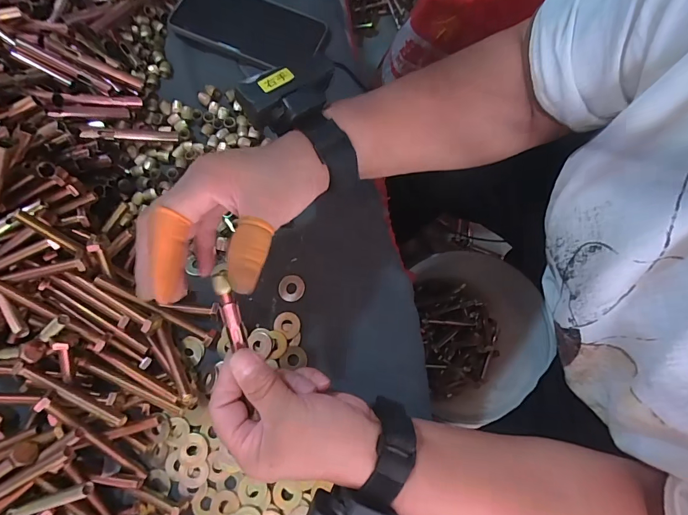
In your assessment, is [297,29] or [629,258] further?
[297,29]

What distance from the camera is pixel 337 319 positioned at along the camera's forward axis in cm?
34.7

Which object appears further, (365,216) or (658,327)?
(365,216)

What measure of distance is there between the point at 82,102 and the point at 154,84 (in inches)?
2.95

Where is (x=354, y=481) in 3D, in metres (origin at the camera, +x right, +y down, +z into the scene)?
(0.006, 0.139, 0.234)

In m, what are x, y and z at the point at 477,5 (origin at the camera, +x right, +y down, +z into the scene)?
(0.141, -0.265, 0.396)

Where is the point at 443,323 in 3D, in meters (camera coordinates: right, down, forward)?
(0.185, 0.123, 0.703)

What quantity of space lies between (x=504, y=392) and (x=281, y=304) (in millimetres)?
451

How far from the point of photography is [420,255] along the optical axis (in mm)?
800

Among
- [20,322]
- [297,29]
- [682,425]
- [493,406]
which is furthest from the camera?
[493,406]

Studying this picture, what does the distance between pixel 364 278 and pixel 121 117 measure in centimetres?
29.1

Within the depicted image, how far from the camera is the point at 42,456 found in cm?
28.5

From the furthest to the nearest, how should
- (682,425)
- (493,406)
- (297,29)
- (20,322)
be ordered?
(493,406) > (297,29) > (20,322) > (682,425)

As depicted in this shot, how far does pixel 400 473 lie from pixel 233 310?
146mm

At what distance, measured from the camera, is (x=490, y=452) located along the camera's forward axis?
0.270m

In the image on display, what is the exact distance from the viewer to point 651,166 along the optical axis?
223 mm

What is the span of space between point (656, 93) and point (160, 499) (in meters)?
0.448

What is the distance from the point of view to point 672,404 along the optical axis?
0.231 meters

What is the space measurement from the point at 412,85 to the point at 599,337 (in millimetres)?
245

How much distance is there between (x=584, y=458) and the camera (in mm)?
290

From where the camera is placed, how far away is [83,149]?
1.156ft

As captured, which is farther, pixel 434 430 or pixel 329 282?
pixel 329 282

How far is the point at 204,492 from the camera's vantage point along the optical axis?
0.314m
